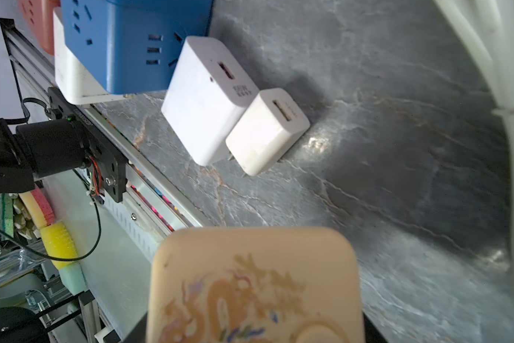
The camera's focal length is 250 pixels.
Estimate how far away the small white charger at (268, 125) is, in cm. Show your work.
True size ≈ 4.0 cm
Opposite edges: (235, 159), (294, 100)
Apparent size = √((294 - 235)² + (159 - 100)²) = 83 px
Distance = focal length × true size / apparent size = 250 × 4.0 / 83 = 12.0 cm
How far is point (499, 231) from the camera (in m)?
0.09
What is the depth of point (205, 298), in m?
0.06
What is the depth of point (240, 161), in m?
0.13
